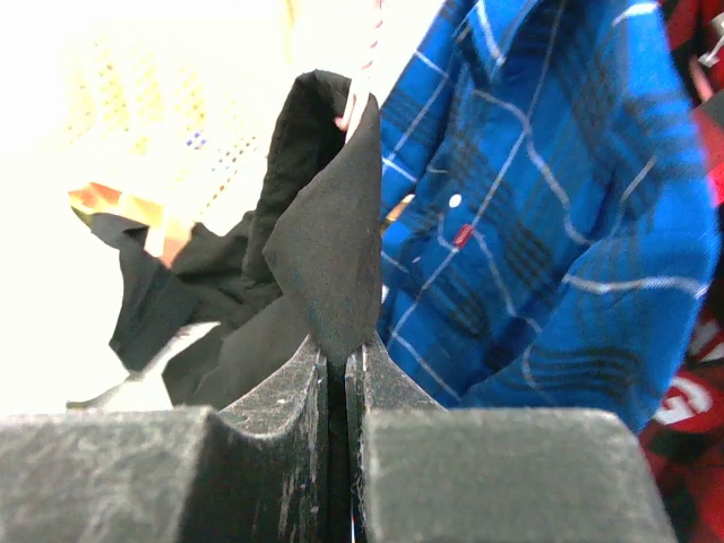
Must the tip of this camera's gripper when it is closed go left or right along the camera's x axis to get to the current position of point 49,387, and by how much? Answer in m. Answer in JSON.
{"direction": "left", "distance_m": 0.296}

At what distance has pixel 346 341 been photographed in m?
0.11

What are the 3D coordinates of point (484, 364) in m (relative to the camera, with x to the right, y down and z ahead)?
(0.113, 0.085, 0.416)

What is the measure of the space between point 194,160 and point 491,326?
58.8cm

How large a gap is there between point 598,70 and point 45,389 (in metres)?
0.52

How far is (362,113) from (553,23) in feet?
0.62

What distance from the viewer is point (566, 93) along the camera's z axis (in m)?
0.26

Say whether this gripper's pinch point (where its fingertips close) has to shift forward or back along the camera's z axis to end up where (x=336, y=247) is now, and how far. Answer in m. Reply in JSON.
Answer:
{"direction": "back", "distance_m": 0.033}

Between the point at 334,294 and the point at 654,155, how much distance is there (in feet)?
0.52

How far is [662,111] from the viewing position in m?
0.18

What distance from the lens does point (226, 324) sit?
0.60 meters

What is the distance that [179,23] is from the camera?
2.106 feet

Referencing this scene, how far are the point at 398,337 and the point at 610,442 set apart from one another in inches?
15.96

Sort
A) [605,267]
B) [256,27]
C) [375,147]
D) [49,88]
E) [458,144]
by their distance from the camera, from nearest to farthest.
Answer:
[375,147] → [605,267] → [458,144] → [256,27] → [49,88]

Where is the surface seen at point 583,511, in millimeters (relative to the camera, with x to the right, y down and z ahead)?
(15, 16, 30)

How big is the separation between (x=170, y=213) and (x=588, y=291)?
1.951 ft

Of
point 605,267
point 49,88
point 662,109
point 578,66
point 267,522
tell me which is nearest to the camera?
point 267,522

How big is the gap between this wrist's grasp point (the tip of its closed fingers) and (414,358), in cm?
29.5

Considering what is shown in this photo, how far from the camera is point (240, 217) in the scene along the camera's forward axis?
72.3cm

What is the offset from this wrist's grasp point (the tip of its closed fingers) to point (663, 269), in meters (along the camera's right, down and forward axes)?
(0.130, -0.020, 0.032)

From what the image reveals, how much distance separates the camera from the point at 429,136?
1.754 feet

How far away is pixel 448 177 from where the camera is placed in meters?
0.45

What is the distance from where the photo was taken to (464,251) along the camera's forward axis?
41.0cm

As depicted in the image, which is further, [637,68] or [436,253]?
[436,253]

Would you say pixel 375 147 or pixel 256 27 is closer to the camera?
pixel 375 147

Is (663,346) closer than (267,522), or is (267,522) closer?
(267,522)

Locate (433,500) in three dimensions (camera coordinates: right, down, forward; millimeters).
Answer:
(5, 16, 30)
